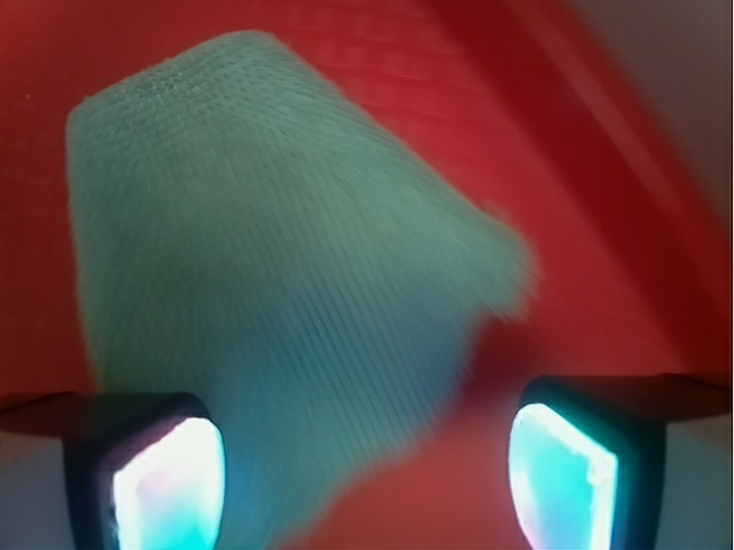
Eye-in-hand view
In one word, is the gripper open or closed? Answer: Open
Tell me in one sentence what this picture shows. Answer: A pale green, ribbed piece of cloth lies on a red textured surface with a raised edge, with two gripper fingers with brightly glowing tips at the bottom of the view.
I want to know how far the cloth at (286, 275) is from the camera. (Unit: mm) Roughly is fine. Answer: 93 mm
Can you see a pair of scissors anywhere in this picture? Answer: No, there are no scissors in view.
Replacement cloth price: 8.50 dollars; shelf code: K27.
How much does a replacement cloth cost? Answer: 8.50 dollars
